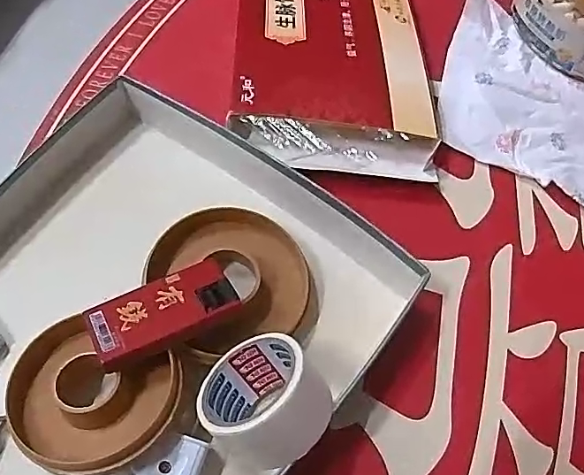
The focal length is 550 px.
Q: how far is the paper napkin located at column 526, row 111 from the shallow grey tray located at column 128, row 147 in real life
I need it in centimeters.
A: 27.4cm.
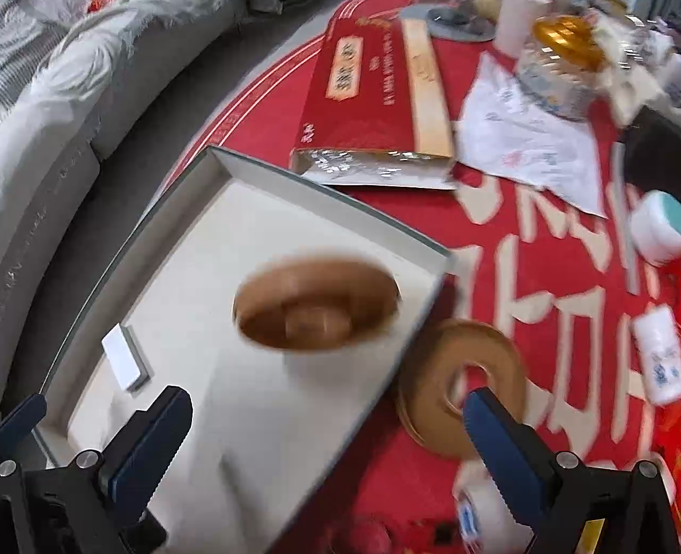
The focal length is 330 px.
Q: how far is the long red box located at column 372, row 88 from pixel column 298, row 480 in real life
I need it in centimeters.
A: 31.5cm.
